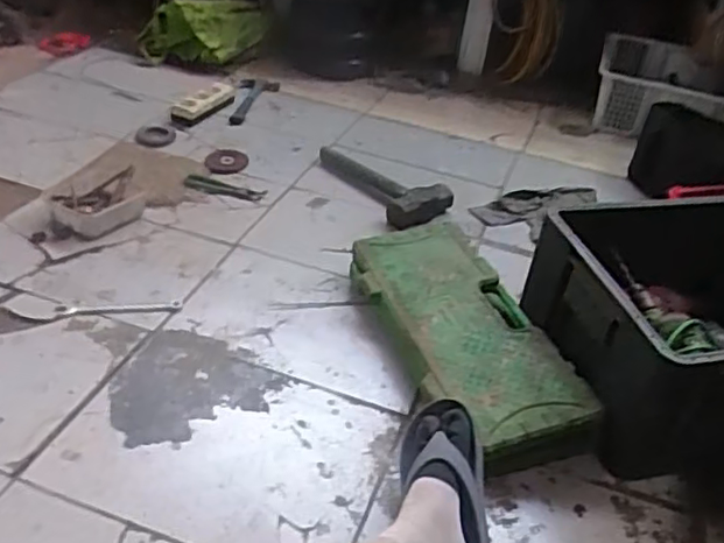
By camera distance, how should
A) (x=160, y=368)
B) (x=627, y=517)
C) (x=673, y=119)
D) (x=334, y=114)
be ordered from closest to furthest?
(x=627, y=517) < (x=160, y=368) < (x=673, y=119) < (x=334, y=114)

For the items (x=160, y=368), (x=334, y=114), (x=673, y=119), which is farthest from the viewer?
(x=334, y=114)

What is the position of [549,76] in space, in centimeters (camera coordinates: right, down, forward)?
(50.4, -52.5, 199.4)

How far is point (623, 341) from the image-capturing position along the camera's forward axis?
0.941 meters

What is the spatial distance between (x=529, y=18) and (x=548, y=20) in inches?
1.86

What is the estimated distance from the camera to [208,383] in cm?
104.8

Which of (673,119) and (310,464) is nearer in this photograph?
(310,464)

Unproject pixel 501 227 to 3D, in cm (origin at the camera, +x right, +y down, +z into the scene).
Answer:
(27.6, -8.6, 146.6)

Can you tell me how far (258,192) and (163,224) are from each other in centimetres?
21.1

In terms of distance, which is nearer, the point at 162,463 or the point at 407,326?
the point at 162,463

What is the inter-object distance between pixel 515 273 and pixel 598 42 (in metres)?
0.885

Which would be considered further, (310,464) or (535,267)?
(535,267)

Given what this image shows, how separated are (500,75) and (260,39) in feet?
2.181

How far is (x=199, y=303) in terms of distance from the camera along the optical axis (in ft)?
3.891

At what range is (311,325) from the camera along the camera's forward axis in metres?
1.187

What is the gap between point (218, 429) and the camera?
3.241ft

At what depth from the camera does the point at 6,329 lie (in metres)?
1.114

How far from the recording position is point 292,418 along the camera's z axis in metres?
1.019

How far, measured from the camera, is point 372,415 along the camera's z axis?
1045 millimetres

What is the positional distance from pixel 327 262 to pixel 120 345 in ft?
1.294

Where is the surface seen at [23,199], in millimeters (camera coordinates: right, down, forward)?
(-625, -132, 1371)

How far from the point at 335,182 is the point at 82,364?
0.654 m

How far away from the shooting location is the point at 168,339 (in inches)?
44.31
